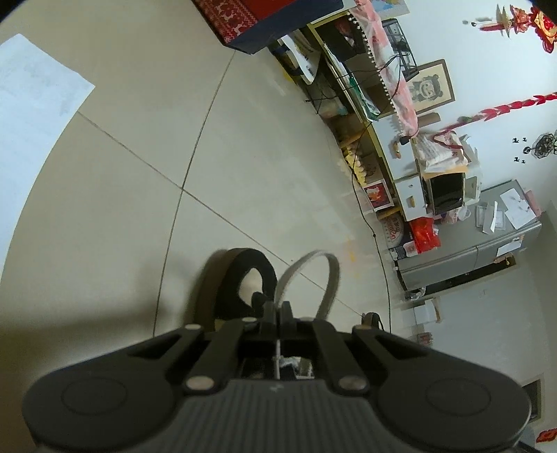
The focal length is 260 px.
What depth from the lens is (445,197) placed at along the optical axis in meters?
1.47

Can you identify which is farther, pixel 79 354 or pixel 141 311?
pixel 141 311

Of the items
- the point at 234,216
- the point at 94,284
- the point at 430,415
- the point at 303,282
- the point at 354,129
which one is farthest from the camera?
the point at 354,129

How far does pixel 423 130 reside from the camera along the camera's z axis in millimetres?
1346

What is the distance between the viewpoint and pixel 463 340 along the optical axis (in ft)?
9.14

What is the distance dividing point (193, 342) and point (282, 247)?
31.8 centimetres

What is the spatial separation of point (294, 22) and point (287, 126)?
292mm

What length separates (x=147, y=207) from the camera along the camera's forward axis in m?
0.20

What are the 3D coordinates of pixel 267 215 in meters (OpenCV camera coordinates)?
(-0.013, -0.045, 0.387)

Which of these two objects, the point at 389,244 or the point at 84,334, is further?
the point at 389,244

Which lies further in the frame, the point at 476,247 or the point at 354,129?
the point at 476,247

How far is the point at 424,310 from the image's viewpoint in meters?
3.29

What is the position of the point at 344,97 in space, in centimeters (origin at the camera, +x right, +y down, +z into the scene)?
(31.7, -69.1, 104.4)

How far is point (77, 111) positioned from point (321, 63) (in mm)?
1149

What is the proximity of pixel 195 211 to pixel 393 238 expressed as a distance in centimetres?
196.4

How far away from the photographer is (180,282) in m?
0.21

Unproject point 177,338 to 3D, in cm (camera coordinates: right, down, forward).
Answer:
(-3.5, 3.3, 8.4)

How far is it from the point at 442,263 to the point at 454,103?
4.276 ft

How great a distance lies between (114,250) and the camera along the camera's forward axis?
0.539 feet

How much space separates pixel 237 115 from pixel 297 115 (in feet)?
1.43

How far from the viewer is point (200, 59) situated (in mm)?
349

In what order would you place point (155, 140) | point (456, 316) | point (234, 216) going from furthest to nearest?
1. point (456, 316)
2. point (234, 216)
3. point (155, 140)

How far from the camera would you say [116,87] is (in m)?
0.19
